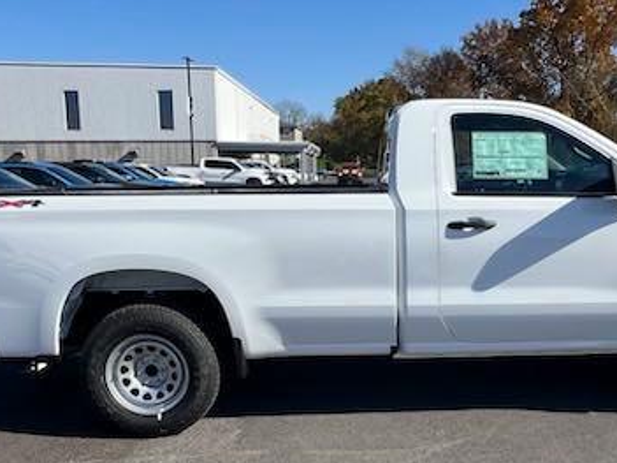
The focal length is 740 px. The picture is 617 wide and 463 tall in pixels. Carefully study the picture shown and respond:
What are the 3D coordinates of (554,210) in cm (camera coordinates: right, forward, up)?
(153, 451, 13)

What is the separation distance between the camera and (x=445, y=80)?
62316 mm

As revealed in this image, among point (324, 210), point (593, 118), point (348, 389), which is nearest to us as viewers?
point (324, 210)

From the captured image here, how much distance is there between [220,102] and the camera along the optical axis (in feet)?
203

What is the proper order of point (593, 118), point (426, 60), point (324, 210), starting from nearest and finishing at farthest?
1. point (324, 210)
2. point (593, 118)
3. point (426, 60)

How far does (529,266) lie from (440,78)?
62.4 meters

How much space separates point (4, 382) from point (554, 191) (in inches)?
173

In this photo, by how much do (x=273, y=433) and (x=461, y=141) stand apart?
86.4 inches

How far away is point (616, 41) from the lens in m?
49.3

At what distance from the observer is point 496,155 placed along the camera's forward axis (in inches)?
184

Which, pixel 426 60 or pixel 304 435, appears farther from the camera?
pixel 426 60

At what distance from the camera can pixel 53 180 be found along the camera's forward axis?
63.4ft

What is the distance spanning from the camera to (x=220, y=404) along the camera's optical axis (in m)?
5.25

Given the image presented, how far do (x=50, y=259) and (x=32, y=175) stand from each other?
15.1 metres

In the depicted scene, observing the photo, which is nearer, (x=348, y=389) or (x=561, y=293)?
(x=561, y=293)

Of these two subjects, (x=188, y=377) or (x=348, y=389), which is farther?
(x=348, y=389)

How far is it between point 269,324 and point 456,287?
1.18m

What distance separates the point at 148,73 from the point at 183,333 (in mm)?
57355

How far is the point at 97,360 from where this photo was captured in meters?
4.58

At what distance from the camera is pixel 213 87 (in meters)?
60.2

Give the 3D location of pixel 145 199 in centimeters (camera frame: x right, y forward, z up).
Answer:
(-97, 459, 18)

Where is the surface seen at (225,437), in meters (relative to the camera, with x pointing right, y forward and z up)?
(-0.51, 4.61, -1.28)

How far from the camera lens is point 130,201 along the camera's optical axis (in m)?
4.56
